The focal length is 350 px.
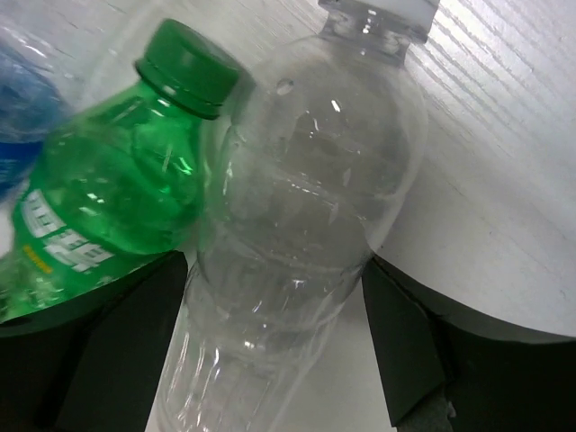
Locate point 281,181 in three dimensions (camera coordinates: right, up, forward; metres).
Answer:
(-0.003, 0.015, 0.133)

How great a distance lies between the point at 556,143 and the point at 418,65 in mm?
59

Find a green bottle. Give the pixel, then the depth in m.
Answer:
(108, 198), 0.118 m

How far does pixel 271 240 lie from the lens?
14.4cm

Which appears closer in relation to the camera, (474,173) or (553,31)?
(553,31)

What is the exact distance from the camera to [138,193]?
120 mm

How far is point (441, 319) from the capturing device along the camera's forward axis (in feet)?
0.261

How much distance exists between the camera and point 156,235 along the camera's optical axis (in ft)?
0.417

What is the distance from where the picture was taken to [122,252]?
0.124 meters

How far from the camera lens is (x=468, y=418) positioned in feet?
0.219

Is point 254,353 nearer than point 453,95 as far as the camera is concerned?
No

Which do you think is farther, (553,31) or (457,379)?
(553,31)

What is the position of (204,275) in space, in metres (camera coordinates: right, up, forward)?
(-0.037, -0.024, 0.157)

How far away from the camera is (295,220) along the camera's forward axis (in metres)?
0.139

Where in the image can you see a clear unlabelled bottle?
(306, 198)

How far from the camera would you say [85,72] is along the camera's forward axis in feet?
0.508

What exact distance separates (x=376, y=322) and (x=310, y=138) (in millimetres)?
70

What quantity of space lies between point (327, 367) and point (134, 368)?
0.124 m

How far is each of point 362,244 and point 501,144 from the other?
6.5 cm
